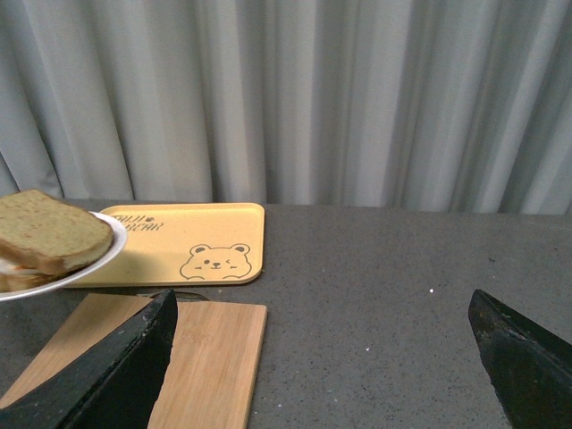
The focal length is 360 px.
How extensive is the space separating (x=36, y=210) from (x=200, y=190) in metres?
0.331

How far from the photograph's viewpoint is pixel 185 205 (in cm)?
70.5

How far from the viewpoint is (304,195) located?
2.386 feet

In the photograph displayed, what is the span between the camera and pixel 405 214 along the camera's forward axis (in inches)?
27.35

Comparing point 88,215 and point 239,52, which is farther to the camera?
point 239,52

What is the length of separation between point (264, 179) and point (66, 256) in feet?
1.404

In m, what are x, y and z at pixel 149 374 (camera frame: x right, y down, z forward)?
(-0.032, 0.037, 0.083)

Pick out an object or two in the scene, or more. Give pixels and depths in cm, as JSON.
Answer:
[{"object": "plate", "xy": [113, 246], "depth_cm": 43.0}]

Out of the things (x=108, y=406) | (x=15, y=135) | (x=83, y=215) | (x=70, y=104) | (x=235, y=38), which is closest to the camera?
(x=108, y=406)

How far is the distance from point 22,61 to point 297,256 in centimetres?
58.5

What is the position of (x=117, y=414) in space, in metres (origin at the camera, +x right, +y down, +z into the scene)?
(-0.034, 0.040, 0.072)

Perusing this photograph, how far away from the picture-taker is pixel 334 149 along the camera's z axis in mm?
700

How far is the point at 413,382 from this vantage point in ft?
1.221

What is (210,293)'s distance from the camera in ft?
1.618

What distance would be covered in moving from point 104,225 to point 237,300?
0.634 feet

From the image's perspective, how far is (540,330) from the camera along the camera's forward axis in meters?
0.080

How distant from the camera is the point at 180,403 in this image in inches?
13.23

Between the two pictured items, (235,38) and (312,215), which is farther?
(312,215)
